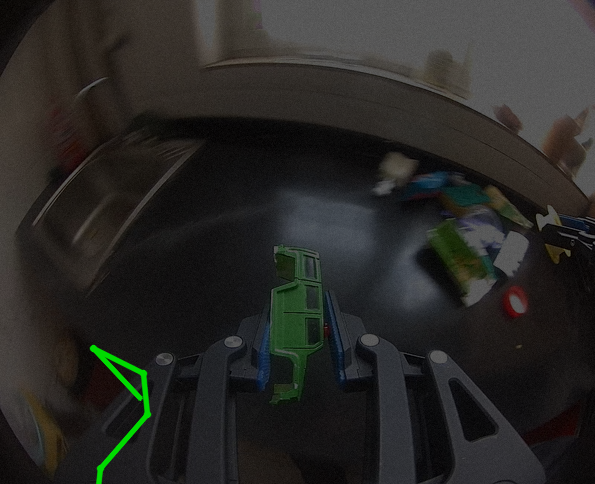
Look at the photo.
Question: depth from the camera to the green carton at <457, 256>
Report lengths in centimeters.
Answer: 27.0

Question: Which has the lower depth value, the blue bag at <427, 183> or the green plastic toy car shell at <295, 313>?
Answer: green plastic toy car shell

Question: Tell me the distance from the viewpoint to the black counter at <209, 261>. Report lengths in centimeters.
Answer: 28.7

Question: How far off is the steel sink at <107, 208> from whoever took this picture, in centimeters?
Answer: 56.9

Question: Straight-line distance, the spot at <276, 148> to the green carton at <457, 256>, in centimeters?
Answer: 39.0

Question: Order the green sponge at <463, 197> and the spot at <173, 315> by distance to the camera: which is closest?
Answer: spot at <173, 315>

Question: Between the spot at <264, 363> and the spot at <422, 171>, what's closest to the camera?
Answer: spot at <264, 363>

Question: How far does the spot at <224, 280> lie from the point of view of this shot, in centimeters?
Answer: 27.2

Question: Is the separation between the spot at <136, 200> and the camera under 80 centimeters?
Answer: yes

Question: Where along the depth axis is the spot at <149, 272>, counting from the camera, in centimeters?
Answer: 27.3

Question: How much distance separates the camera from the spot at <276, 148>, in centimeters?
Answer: 44.7

